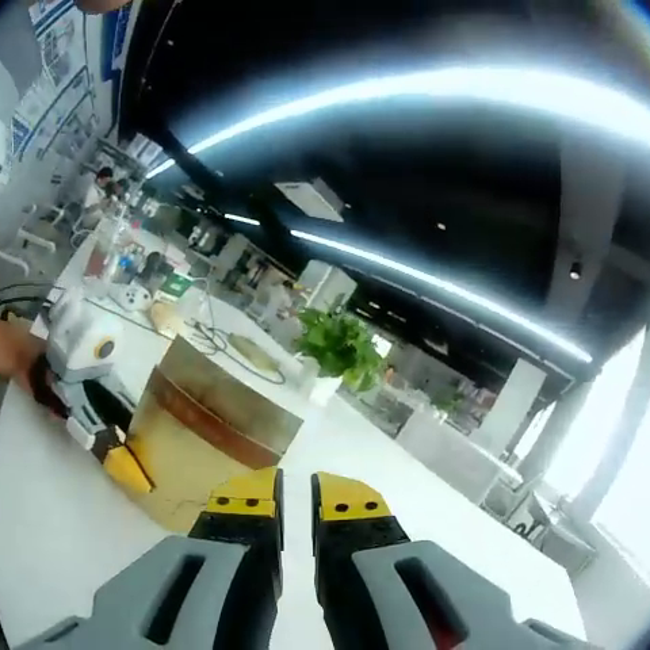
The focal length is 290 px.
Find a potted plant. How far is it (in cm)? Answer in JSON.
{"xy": [337, 348], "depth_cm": 91.4}
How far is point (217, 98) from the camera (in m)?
2.75
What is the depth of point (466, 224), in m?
2.71
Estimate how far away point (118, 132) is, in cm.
366.6
